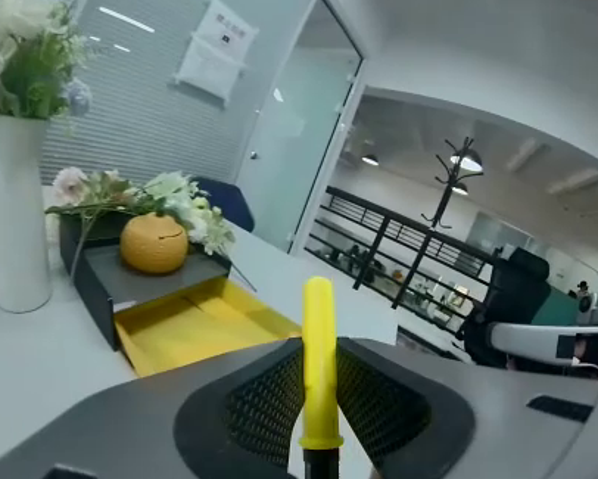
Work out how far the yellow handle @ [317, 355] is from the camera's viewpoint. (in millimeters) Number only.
109
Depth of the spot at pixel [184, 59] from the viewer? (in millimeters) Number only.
835
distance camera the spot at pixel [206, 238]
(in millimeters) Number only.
384
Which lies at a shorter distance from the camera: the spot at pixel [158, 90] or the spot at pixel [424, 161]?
spot at pixel [158, 90]
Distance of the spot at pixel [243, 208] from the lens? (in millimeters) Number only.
1219
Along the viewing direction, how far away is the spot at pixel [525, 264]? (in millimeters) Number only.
1201
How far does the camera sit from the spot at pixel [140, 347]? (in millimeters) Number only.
236
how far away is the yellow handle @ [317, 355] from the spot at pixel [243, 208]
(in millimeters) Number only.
1177
